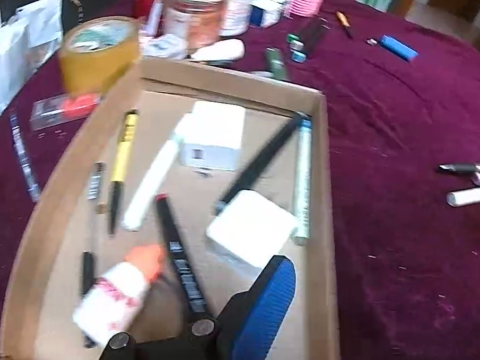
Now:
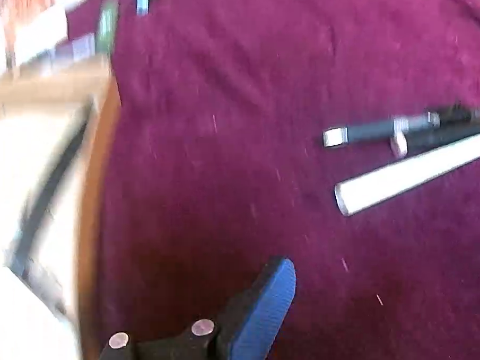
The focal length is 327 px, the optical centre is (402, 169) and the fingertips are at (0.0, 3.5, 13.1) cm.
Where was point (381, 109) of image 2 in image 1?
[467, 159]
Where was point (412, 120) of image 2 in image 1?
out of view
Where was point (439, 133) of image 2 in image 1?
out of view
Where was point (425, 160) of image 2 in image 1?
out of view
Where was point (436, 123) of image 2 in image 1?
out of view
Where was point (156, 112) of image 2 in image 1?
[336, 134]
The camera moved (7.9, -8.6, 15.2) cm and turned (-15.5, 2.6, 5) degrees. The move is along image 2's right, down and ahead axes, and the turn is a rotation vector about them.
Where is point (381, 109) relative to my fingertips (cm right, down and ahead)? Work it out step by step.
Same point in image 1: (467, 159)
Lens distortion: small
With the camera's turn undone = (467, 159) rotated by (15.5, -2.6, -5) degrees = (449, 63)
Disparity in x = 449 - 381 = 68 px
Pixels from centre = 449 - 402 = 47 px
Depth = (focal length * move right - pixels from centre * move ahead) / disparity = (327 * 7.9 - 47 * 15.2) / 68 = (2583.3 - 714.4) / 68 = 1868.9 / 68 = 27.5 cm
Right of the camera = (x - centre x) * depth / focal length = (381 - 402) * 27.5 / 327 = -1.8 cm
Down from the camera = (y - centre y) * depth / focal length = (109 - 169) * 27.5 / 327 = -5.0 cm
Offset = (right, down, depth) - fingertips = (-1.8, -5.0, 27.5) - (0.0, 3.5, 13.1) = (-1.8, -8.5, 14.4) cm
Is that point where the fingertips would close? no
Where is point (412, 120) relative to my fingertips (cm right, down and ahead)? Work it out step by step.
Same point in image 1: out of view, so can't triangulate
Depth: about 25.6 cm
Right of the camera = (x - centre x) * depth / focal length = (412 - 402) * 25.6 / 327 = 0.8 cm
Down from the camera = (y - centre y) * depth / focal length = (120 - 169) * 25.6 / 327 = -3.8 cm
Offset = (right, down, depth) - fingertips = (0.8, -3.8, 25.6) - (0.0, 3.5, 13.1) = (0.8, -7.3, 12.5) cm
Is that point where the fingertips would close? no
